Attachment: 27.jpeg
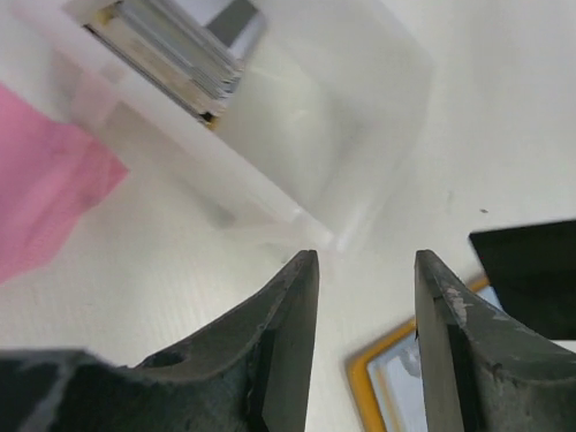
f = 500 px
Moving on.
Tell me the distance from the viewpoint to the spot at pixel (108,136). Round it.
It's 25 cm away.
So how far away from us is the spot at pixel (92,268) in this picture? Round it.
25 cm or so.
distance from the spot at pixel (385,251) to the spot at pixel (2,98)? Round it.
About 22 cm apart.
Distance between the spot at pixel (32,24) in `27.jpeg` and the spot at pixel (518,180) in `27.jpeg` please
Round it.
About 34 cm.
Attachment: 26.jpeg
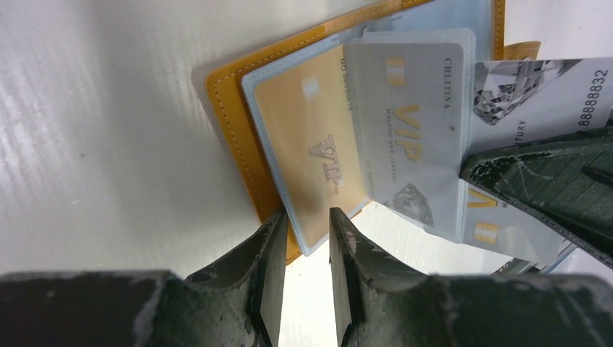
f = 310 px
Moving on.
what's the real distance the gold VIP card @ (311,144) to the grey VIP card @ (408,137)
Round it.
4 cm
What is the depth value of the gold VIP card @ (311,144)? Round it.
About 14 cm from the camera.
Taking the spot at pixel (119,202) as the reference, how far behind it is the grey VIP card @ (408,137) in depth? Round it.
It's 2 cm deeper.
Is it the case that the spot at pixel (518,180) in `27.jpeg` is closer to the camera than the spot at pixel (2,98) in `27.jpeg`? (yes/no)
no
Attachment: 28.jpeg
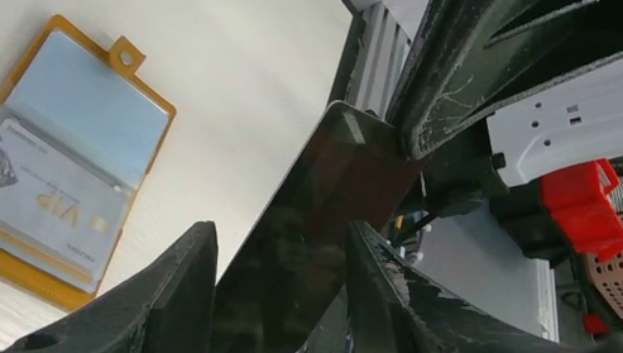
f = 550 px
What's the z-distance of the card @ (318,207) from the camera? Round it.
15 cm or so.
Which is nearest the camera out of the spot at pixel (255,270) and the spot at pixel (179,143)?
The spot at pixel (255,270) is the nearer one.
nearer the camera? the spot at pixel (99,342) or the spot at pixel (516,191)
I'd say the spot at pixel (99,342).
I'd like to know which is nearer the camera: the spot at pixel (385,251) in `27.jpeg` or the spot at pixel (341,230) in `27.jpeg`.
It looks like the spot at pixel (341,230) in `27.jpeg` is nearer.
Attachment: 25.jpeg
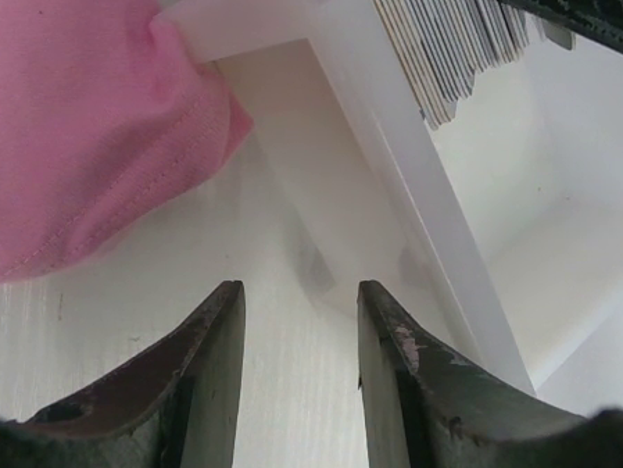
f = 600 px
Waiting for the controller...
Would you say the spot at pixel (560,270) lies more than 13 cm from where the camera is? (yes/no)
yes
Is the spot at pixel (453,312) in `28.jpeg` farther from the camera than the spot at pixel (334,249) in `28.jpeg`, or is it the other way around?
the spot at pixel (334,249) in `28.jpeg`
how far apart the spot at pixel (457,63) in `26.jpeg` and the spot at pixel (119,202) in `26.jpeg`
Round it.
About 13 cm apart.
